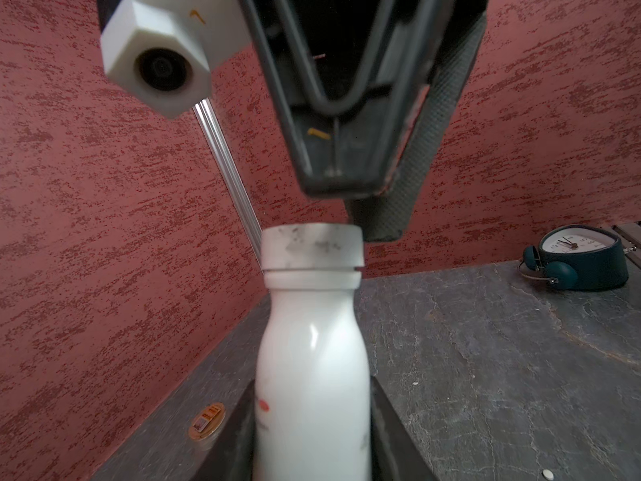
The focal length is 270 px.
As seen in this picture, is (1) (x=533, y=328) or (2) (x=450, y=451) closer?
(2) (x=450, y=451)

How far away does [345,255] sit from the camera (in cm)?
7.4

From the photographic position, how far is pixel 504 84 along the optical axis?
1.523ft

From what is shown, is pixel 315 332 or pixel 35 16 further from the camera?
pixel 35 16

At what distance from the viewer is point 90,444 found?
0.409 metres

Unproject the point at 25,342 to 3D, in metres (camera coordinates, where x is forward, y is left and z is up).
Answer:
(0.365, 0.413, -0.133)

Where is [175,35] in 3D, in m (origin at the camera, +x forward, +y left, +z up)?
(0.102, 0.056, 0.074)

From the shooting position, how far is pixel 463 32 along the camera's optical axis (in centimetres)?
9.4

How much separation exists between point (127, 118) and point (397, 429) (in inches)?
26.63

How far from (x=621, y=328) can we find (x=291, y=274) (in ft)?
1.392

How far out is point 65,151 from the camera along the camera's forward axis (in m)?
0.437

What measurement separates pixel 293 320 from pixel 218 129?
2.445 ft

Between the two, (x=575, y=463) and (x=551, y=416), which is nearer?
(x=575, y=463)

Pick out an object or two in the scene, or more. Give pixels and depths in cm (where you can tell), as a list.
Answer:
- teal clock [579,257]: 36.1 cm
- small white bottle [311,341]: 7.0 cm
- loose white pill [548,474]

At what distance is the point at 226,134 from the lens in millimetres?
716

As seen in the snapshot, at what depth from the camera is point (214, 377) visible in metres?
0.493

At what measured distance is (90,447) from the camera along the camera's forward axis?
1.339 ft

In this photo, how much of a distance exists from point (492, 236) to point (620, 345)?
28.7cm
